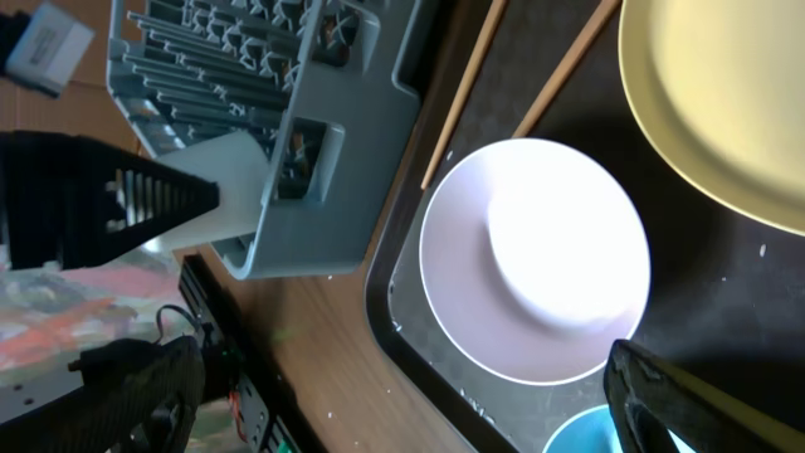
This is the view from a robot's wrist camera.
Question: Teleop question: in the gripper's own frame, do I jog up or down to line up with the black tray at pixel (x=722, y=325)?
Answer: Move down.

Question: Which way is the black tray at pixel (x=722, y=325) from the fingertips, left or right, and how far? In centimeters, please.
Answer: 14 centimeters right, roughly.

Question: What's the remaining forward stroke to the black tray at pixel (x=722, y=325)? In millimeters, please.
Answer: I'd say 75 millimeters.

